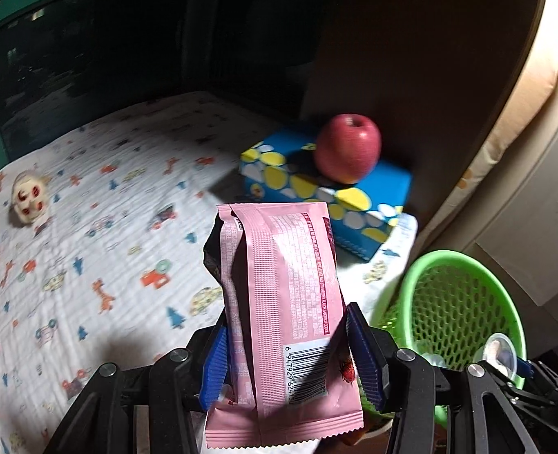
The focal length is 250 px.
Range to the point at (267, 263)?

0.103m

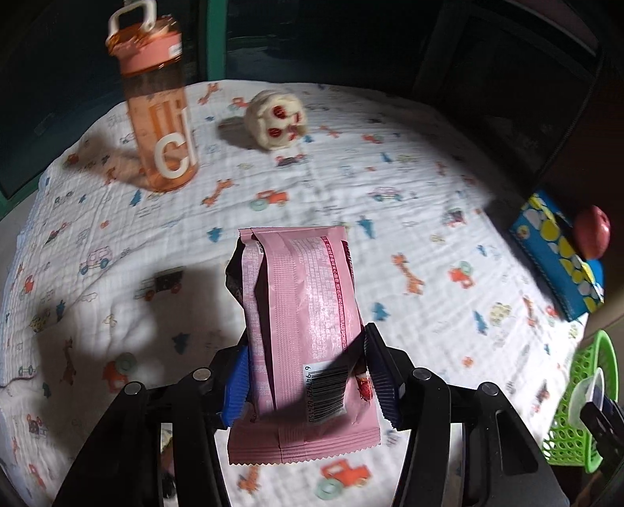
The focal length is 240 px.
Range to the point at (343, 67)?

0.472m

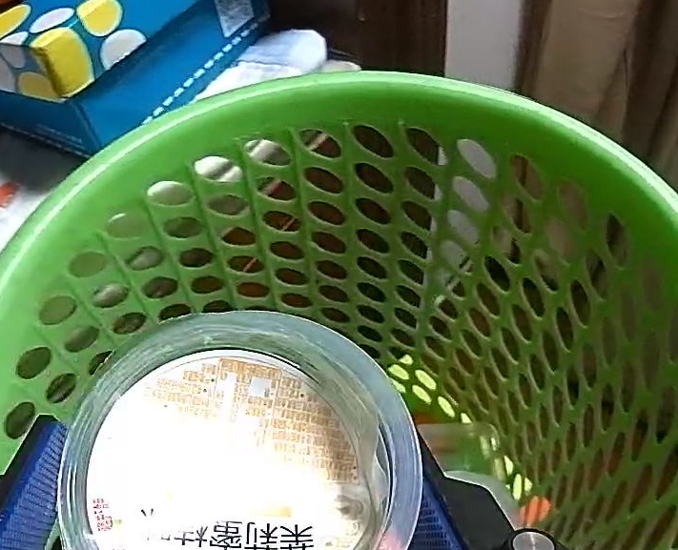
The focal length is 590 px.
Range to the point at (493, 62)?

0.593m

